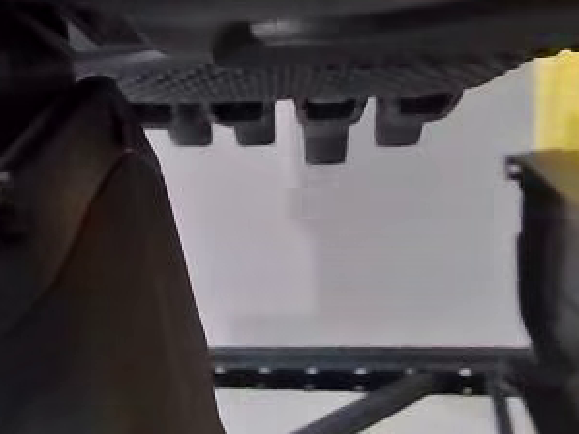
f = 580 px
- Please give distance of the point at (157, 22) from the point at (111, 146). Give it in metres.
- 0.017 m
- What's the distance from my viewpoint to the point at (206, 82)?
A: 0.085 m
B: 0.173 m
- A
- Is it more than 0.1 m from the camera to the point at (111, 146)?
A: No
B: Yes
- A
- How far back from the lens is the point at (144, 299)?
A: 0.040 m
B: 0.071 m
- B
